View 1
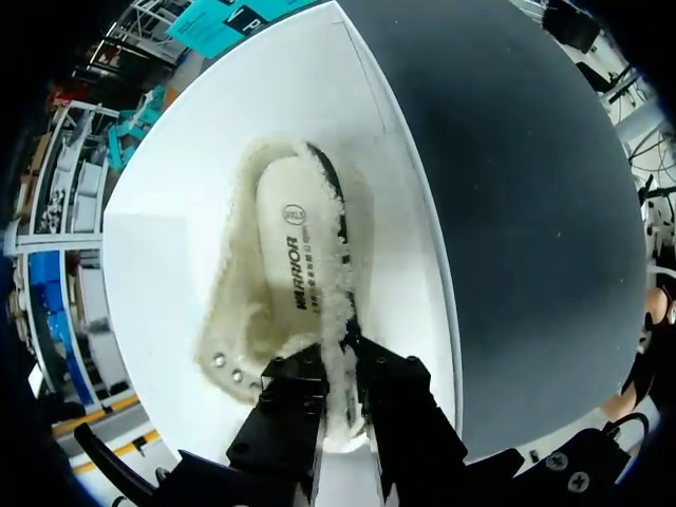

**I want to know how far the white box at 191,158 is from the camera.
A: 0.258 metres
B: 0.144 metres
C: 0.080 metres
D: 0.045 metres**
A

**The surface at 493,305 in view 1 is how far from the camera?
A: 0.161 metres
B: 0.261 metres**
A

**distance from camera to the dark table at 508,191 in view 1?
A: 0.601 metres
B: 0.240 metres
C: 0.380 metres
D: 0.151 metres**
D

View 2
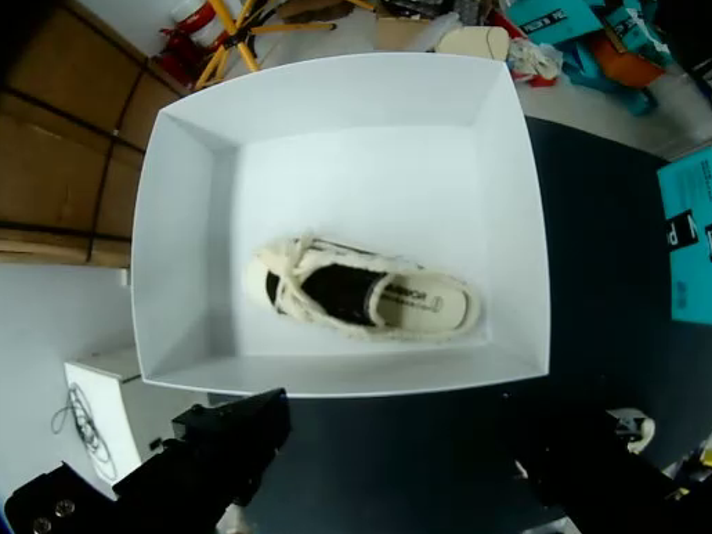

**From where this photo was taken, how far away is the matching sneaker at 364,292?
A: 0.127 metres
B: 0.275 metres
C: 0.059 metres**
B

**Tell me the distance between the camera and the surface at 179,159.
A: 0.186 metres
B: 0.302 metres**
B

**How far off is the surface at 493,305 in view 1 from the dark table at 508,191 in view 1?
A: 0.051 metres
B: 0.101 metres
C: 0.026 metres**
B

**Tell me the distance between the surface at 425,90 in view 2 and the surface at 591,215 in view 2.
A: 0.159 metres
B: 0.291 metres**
B

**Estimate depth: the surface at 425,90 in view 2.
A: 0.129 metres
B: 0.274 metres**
B

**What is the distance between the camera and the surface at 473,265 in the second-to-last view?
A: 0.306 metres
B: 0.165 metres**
B

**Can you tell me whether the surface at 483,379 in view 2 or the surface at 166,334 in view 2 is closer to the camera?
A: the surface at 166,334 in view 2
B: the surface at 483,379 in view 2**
B

